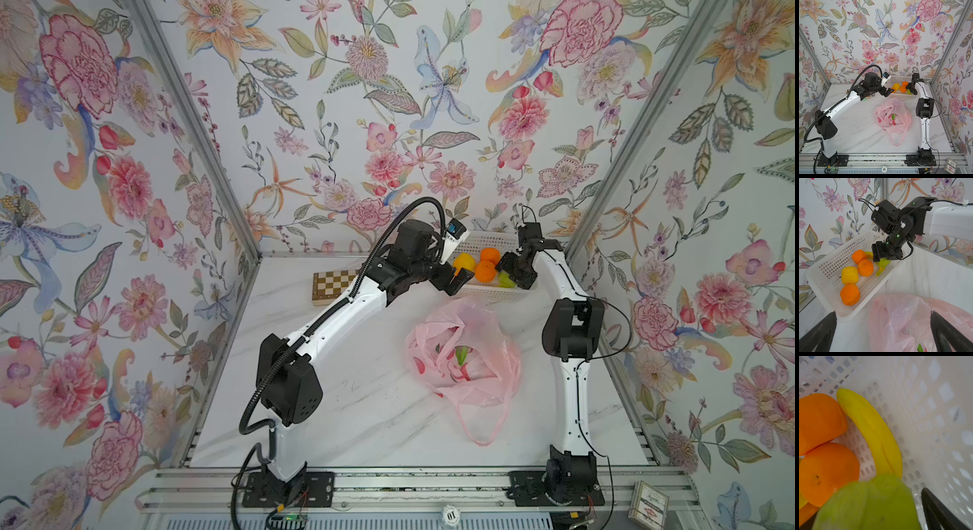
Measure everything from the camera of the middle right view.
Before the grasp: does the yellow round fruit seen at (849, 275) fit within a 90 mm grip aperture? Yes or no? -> Yes
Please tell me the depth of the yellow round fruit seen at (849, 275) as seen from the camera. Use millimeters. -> 390
